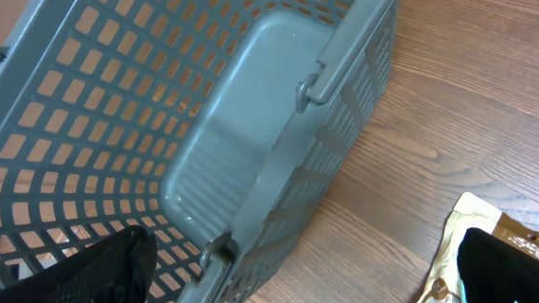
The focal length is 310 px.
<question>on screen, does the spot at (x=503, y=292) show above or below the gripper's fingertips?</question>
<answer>The spot at (x=503, y=292) appears below the gripper's fingertips in the camera image.</answer>
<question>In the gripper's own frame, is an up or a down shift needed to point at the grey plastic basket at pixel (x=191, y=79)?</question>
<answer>The gripper should go down.</answer>
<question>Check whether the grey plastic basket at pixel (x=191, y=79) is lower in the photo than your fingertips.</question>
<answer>No.</answer>
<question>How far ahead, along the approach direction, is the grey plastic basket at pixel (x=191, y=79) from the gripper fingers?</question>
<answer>354 mm along the approach axis.</answer>
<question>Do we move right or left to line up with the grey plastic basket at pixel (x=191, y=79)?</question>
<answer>The answer is left.</answer>
